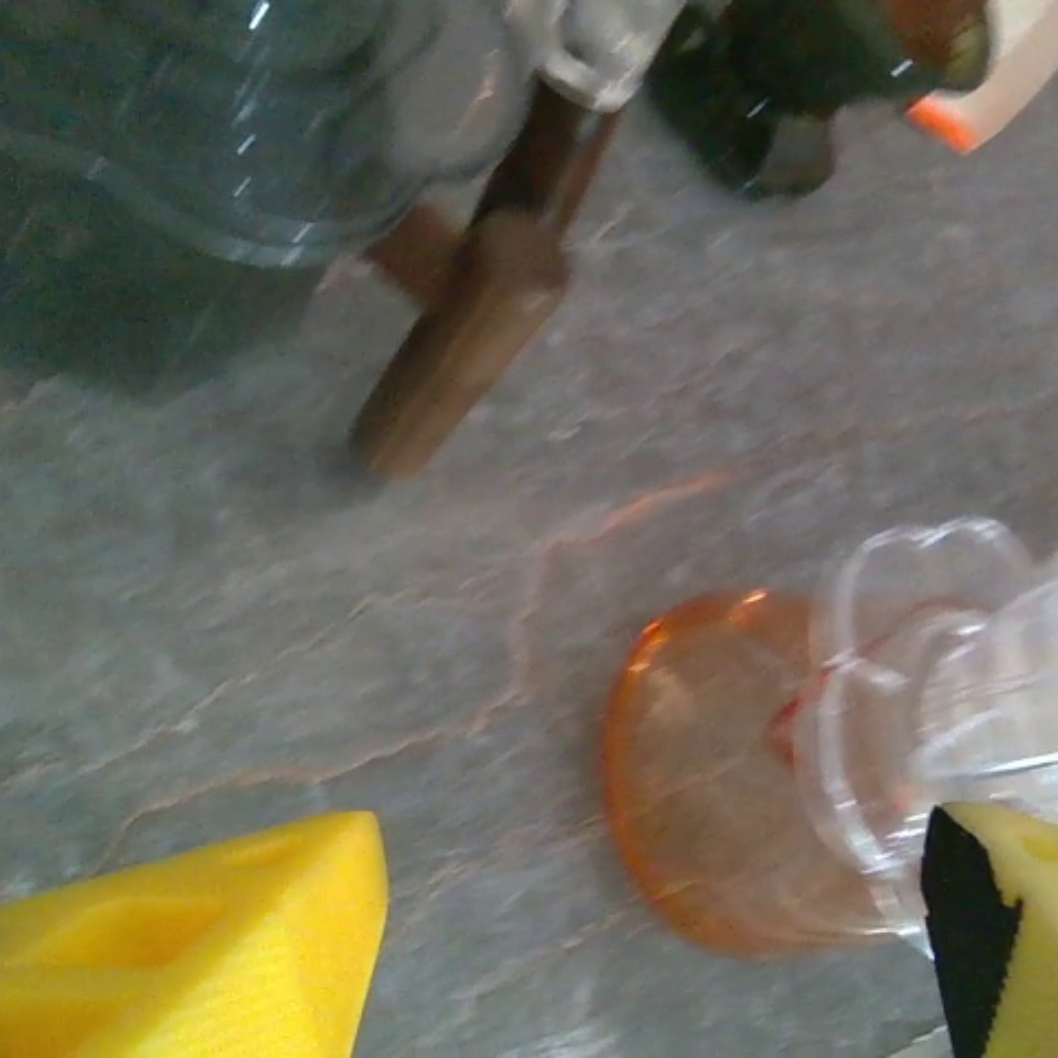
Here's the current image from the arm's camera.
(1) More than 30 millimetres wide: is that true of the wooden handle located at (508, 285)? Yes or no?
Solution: No.
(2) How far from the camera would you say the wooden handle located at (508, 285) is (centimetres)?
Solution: 14.8
